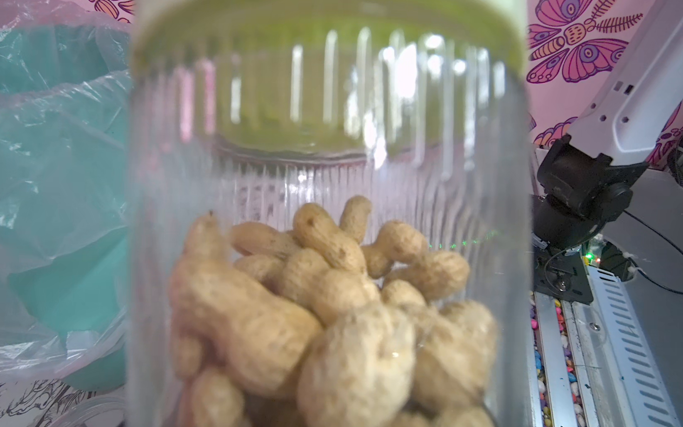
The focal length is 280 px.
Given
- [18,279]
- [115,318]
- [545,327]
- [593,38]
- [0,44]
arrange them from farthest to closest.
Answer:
1. [593,38]
2. [545,327]
3. [0,44]
4. [115,318]
5. [18,279]

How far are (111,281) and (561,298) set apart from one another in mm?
495

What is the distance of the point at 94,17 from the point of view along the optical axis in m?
0.25

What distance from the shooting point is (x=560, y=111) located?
633mm

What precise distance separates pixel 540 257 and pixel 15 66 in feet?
2.10

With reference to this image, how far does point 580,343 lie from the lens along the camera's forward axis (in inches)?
13.56

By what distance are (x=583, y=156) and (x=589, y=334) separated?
0.650ft

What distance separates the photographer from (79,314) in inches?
7.46

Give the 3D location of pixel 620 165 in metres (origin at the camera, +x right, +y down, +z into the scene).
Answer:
(0.293, -0.048, 0.314)

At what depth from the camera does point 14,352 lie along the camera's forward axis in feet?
0.55

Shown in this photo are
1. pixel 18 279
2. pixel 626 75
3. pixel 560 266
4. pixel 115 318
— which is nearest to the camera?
pixel 18 279

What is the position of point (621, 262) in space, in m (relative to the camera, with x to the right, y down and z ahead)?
(0.404, 0.067, 0.432)

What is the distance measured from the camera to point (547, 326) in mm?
356

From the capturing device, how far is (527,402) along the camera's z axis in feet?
0.97

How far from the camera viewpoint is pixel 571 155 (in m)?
0.35

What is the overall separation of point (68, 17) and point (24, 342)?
274 millimetres

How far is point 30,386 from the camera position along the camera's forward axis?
0.880ft

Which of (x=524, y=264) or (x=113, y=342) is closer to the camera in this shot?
(x=113, y=342)

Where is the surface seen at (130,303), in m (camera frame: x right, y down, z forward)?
(-0.168, 0.067, 0.213)

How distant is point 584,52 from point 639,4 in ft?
0.28

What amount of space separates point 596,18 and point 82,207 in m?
0.79

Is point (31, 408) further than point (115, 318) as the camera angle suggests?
Yes

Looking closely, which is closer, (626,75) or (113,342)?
(113,342)
